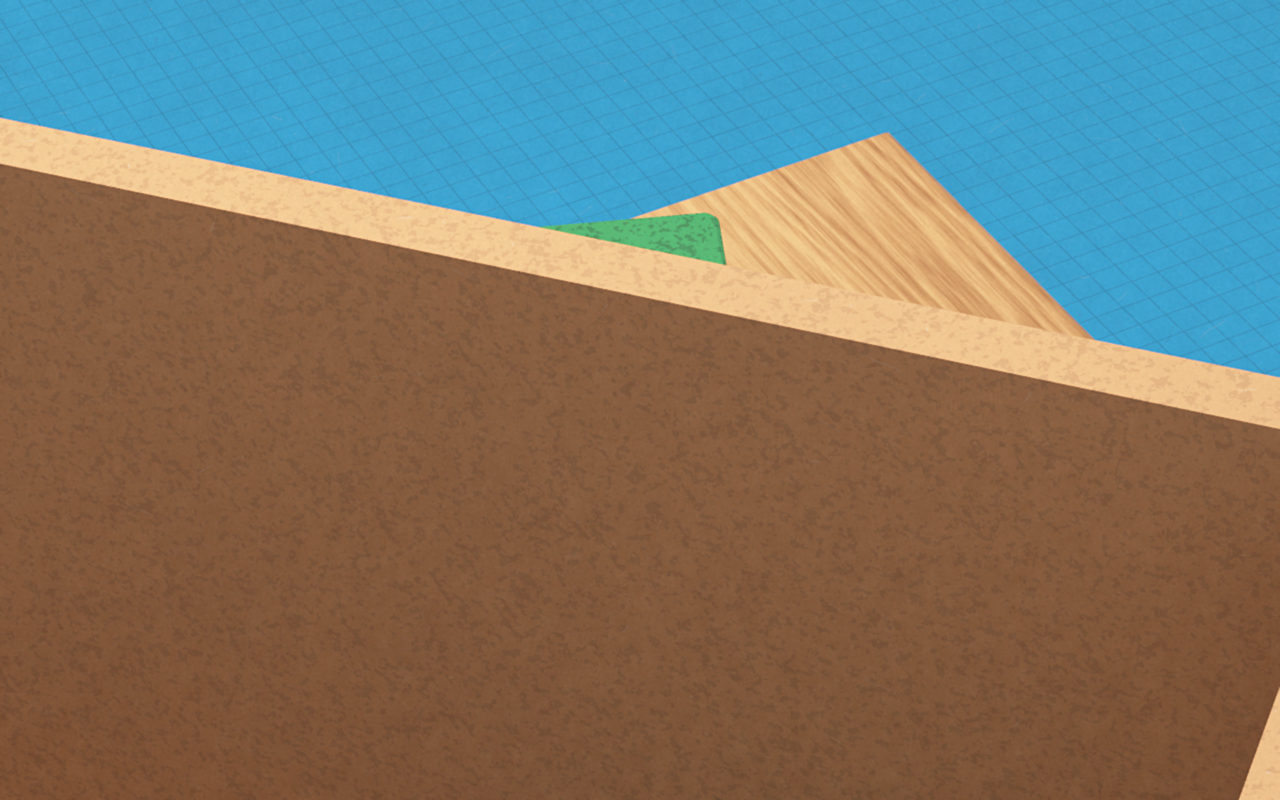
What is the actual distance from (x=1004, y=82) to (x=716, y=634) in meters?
1.653

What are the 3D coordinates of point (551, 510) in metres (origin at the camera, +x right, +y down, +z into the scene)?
(-0.013, 0.016, 0.508)

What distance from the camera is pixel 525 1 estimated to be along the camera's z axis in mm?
2227

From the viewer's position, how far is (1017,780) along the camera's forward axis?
0.506m

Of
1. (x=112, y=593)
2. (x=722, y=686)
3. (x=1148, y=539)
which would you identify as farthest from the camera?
(x=112, y=593)

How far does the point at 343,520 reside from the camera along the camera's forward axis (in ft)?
1.725

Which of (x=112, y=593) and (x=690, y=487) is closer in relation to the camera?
(x=690, y=487)

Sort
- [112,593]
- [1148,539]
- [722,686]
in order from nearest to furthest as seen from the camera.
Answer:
[1148,539] → [722,686] → [112,593]

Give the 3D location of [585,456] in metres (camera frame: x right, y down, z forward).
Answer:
(-0.008, 0.008, 0.499)

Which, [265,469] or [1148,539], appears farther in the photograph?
[265,469]

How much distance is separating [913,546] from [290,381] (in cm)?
9.4

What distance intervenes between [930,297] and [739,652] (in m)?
0.248

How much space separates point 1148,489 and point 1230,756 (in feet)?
0.153

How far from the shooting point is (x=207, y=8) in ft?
7.341

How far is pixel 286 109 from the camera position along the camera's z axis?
2.148 meters

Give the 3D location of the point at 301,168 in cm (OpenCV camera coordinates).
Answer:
(-19.9, -13.6, 210.1)

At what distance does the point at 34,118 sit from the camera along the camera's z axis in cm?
215.3

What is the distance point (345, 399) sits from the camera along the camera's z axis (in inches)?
20.06

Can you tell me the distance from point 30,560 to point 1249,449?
7.99 inches

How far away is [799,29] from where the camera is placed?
7.184 ft

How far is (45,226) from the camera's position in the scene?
511mm

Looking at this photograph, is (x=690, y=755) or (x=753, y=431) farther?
(x=690, y=755)

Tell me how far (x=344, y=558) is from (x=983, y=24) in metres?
1.692
